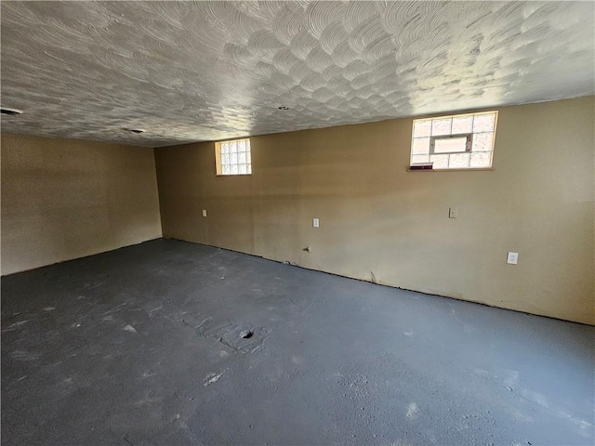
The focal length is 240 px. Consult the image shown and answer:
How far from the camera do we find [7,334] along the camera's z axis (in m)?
2.23

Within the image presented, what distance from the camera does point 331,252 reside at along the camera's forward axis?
3572 mm

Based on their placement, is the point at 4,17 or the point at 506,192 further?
the point at 506,192

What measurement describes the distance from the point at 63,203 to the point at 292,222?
3.90 metres

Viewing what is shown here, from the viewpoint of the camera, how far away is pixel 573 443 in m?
1.31

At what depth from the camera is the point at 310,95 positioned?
80.8 inches

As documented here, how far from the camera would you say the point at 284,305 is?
2746 mm

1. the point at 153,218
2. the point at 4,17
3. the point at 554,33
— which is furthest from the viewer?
the point at 153,218

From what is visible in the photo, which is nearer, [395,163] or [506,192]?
[506,192]

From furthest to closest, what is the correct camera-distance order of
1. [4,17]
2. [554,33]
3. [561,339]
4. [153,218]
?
1. [153,218]
2. [561,339]
3. [554,33]
4. [4,17]

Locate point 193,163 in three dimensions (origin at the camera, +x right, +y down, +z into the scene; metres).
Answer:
(-2.08, -1.20, 4.89)

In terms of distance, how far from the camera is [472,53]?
4.53 feet

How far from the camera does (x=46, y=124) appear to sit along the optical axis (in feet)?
9.87

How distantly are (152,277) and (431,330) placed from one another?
11.7ft

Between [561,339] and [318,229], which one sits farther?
[318,229]

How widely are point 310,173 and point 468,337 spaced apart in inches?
102

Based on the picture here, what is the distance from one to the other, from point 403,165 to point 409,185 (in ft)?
0.79

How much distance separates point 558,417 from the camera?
1.45m

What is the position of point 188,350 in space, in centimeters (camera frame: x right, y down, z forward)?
(-91, 107, 204)

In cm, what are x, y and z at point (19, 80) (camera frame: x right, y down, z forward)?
(-188, -97, 165)

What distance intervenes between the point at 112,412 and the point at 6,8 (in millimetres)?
2067

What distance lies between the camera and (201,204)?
5.00 m

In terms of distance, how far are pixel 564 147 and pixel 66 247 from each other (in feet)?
22.2
